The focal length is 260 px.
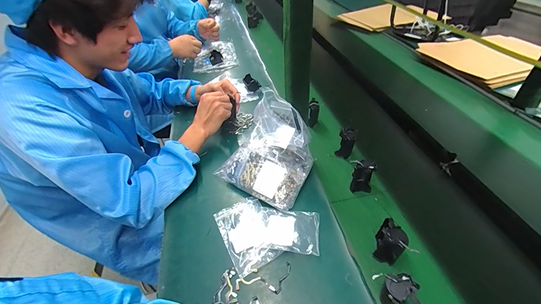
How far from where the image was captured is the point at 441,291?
413mm

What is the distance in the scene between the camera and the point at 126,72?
849mm

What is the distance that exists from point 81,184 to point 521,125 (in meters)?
1.103

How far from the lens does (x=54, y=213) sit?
651mm

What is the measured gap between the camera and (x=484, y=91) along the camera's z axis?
0.849 m

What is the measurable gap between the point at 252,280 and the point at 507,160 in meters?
0.762

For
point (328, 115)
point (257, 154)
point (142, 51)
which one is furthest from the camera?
point (142, 51)

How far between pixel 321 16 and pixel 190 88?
956 millimetres

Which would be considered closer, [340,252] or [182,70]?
[340,252]

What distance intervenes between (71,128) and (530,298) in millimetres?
920

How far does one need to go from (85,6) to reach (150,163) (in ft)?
1.015

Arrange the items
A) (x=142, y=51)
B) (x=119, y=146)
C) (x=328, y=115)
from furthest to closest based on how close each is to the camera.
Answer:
(x=142, y=51)
(x=328, y=115)
(x=119, y=146)

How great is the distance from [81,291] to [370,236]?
0.460 m

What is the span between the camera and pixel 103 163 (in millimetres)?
512

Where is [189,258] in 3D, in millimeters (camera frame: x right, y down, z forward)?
(-150, 198, 481)

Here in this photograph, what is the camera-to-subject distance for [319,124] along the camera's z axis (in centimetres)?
74.3

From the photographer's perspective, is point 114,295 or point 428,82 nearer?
point 114,295

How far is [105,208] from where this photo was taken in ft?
1.662

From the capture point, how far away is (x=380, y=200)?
21.78 inches

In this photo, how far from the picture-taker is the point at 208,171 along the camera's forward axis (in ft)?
2.122

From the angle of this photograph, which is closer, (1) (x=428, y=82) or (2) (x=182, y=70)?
(1) (x=428, y=82)

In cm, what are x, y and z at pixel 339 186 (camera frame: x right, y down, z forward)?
(15.5, 7.8, 58.6)

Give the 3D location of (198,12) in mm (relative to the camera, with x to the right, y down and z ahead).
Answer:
(-375, -735, 1364)
